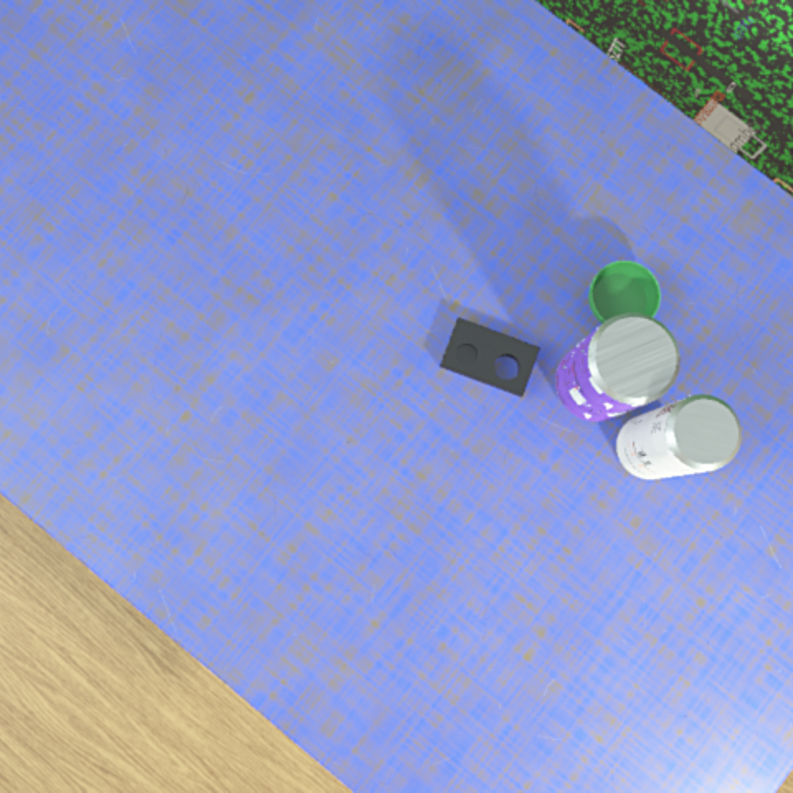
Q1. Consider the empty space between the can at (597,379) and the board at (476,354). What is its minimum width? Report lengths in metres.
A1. ~0.02 metres

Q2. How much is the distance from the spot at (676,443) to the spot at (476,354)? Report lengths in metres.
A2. ~0.20 metres

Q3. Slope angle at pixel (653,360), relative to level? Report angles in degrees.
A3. ~0°

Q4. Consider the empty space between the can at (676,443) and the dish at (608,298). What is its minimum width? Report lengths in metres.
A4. ~0.07 metres

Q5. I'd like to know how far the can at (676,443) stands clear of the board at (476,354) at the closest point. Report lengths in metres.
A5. ~0.09 metres

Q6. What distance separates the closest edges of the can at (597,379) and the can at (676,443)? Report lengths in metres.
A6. ~0.01 metres

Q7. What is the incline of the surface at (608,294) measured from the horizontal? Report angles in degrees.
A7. ~0°

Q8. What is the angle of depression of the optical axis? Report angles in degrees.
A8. ~82°

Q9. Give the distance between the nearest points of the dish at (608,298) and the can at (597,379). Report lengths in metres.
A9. ~0.01 metres

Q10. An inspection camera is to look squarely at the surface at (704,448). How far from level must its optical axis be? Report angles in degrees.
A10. ~90°

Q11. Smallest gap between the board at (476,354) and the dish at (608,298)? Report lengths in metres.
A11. ~0.05 metres

